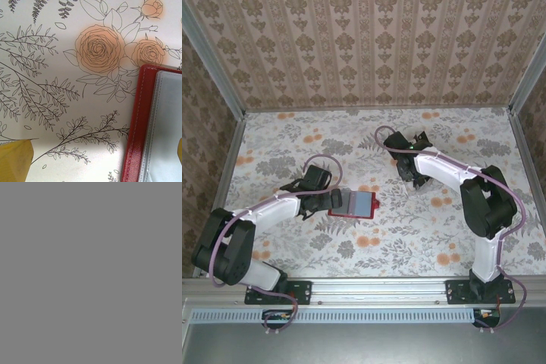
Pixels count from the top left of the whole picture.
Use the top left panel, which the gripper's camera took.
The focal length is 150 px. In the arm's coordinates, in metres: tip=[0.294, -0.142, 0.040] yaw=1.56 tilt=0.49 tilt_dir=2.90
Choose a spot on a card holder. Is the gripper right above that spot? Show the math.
Card holder: pixel (177, 114)
Where the gripper would land: (101, 134)
Error right in the image ≈ 0.063 m
Error up in the image ≈ 0.015 m
Image right, in the arm's axes = (cos(yaw), sin(yaw)) = (cos(1.56), sin(1.56)) = (0.011, 1.000)
Image up, in the arm's axes = (-sin(yaw), cos(yaw)) = (-1.000, 0.011)
Move = error right × image right + error up × image up = 0.063 × (0.011, 1.000) + 0.015 × (-1.000, 0.011) = (-0.014, 0.063) m
Target = tip + move = (0.294, -0.142) + (-0.014, 0.063) = (0.280, -0.079) m
Length of the move = √((-0.014)² + 0.063²) = 0.065 m
Lined up (within 0.02 m)? 0.065 ≥ 0.02, so no
